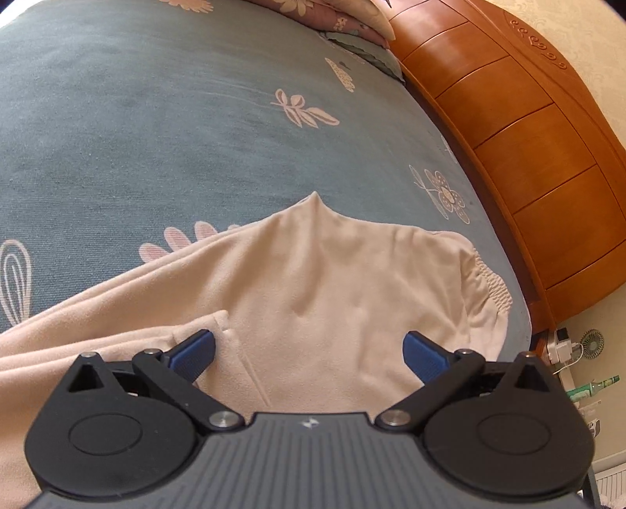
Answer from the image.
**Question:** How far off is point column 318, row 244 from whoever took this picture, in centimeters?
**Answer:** 25.6 centimeters

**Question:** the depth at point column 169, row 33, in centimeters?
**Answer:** 28.0 centimeters

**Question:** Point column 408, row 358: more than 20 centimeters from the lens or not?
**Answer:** No

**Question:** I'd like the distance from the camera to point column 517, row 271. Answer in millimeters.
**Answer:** 729 millimeters

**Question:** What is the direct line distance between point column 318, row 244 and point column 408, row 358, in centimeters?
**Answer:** 14.2 centimeters

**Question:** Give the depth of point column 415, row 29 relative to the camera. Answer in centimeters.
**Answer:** 89.3 centimeters

